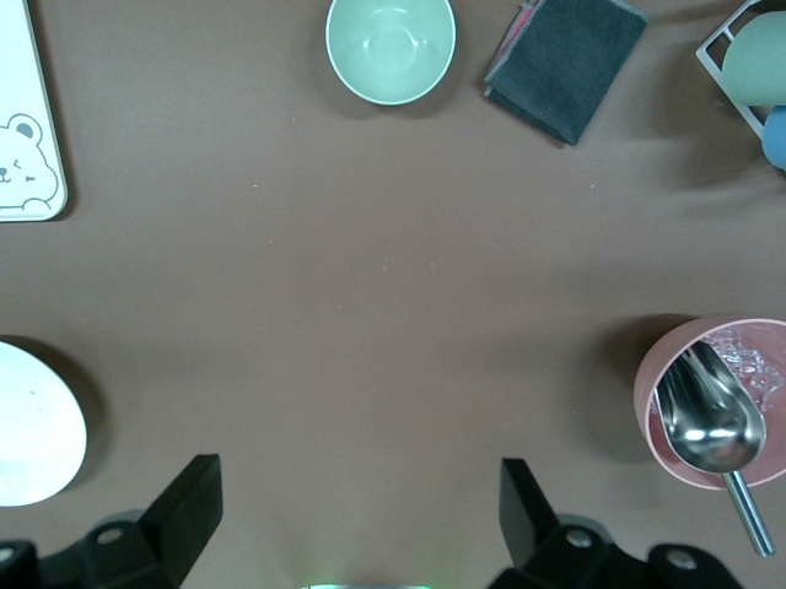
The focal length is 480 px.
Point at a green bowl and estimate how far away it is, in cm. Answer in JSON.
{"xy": [391, 48], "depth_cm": 46.7}
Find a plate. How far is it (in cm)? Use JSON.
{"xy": [42, 420], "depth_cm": 57.9}
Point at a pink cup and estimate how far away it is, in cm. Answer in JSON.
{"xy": [763, 336], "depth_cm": 52.1}
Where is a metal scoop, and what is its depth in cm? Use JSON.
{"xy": [714, 422], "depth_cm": 50.2}
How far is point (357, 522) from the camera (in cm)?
62.5
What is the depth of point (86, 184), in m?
0.513
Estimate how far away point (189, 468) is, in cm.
13.7
